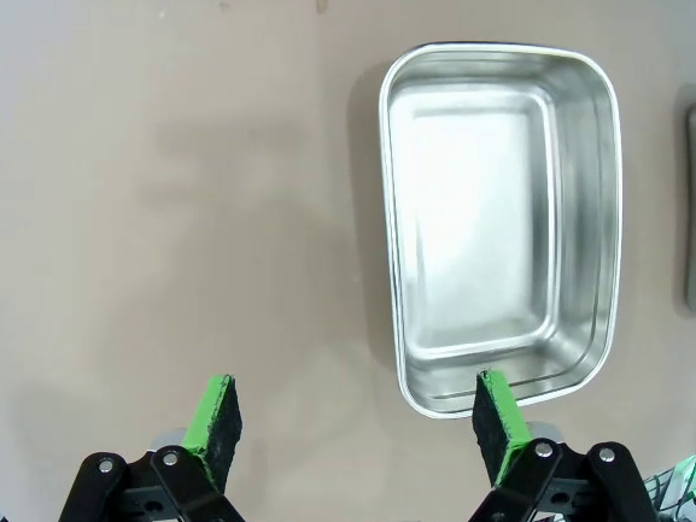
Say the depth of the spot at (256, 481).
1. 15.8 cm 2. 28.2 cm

2. 28.2 cm

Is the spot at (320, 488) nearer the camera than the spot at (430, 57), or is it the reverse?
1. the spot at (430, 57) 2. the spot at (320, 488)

1. the spot at (430, 57)

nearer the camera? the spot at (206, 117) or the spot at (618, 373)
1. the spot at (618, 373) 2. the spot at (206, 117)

2. the spot at (206, 117)

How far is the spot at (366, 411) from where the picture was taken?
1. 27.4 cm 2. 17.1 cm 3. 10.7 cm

1. 27.4 cm

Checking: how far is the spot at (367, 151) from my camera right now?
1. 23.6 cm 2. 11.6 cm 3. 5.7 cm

1. 23.6 cm

